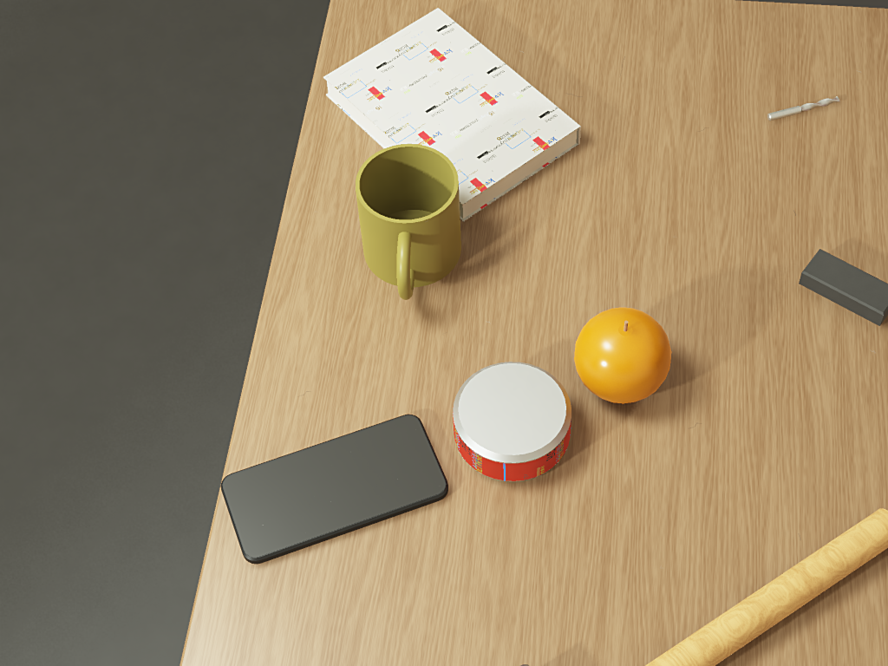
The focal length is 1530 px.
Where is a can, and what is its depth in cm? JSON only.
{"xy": [512, 421], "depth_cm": 108.4}
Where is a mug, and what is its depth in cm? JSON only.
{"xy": [405, 197], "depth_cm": 122.3}
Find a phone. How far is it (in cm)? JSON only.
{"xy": [333, 488], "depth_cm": 108.9}
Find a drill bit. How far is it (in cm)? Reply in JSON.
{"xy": [799, 108], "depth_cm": 128.1}
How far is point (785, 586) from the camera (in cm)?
101.5
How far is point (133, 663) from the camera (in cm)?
182.2
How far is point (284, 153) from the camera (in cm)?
227.2
